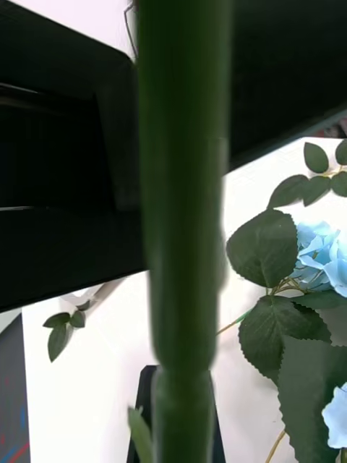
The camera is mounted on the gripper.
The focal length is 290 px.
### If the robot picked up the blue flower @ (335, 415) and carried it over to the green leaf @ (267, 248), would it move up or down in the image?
Up.

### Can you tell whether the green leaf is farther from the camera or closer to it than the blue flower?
Farther.

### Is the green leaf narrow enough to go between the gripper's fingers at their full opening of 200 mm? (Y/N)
Y.

